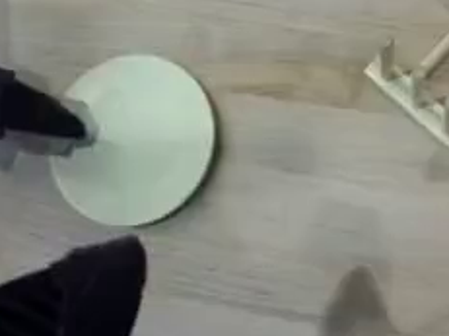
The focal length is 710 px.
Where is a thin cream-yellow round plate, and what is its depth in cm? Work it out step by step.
Position in the image: (131, 177)
Opposite edges: (119, 225), (153, 57)
Size in pixels = sqrt((153 - 119)^2 + (225 - 57)^2) = 171 px
Actual size: about 11.4 cm
Depth = focal length * actual size / size in pixels = 710 * 11.4 / 171 = 47.3 cm
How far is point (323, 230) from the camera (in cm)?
43.9
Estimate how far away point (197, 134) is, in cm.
46.3
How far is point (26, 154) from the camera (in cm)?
48.6
